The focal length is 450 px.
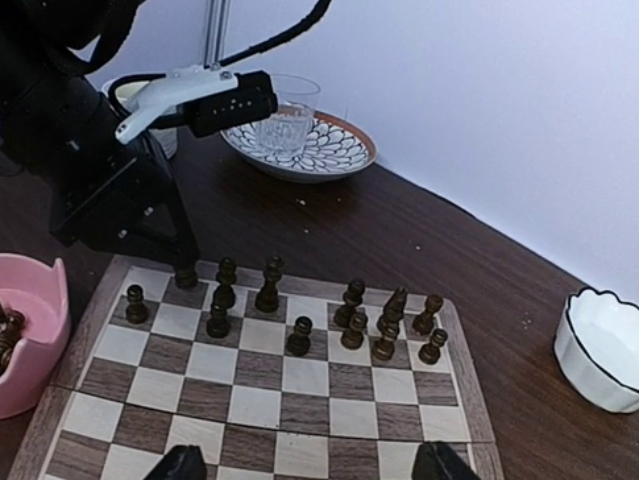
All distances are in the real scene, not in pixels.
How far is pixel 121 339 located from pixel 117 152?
127 millimetres

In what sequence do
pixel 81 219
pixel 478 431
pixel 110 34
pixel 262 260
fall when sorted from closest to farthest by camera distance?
1. pixel 110 34
2. pixel 81 219
3. pixel 478 431
4. pixel 262 260

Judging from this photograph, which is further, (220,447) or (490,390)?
(490,390)

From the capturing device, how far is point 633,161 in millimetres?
441

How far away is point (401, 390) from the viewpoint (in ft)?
0.945

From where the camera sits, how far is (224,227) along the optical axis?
17.19 inches

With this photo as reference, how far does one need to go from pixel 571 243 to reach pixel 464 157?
184mm

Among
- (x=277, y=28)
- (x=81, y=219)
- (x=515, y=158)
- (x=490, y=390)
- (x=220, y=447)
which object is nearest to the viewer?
(x=81, y=219)

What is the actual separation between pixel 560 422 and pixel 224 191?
409 mm

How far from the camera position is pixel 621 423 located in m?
0.321

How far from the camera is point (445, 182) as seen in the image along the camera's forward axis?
607 millimetres

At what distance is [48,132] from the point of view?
0.191 m

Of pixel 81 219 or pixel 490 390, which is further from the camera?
pixel 490 390

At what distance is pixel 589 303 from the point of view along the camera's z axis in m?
0.402

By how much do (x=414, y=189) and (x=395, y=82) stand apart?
0.155 m

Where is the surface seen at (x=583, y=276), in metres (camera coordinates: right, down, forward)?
(0.349, 0.049, 0.522)

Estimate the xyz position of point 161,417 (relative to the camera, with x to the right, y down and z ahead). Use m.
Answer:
(-0.091, 0.103, 0.235)

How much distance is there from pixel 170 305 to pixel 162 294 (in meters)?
0.013

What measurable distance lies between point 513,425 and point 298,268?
0.233m

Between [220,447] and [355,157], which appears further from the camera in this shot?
[355,157]

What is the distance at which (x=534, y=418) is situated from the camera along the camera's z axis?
0.315 m

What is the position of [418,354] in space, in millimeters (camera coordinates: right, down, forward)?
(73, 84, 320)

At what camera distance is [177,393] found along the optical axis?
25.0cm
